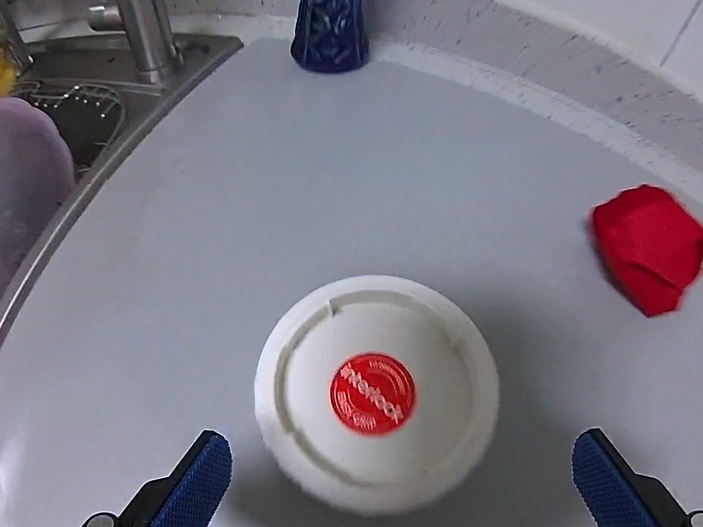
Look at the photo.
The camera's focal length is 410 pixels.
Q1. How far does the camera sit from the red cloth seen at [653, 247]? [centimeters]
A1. 17

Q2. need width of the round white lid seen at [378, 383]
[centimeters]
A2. 9

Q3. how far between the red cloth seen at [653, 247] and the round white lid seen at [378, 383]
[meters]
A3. 0.14

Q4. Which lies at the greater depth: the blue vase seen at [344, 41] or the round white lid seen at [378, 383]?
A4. blue vase

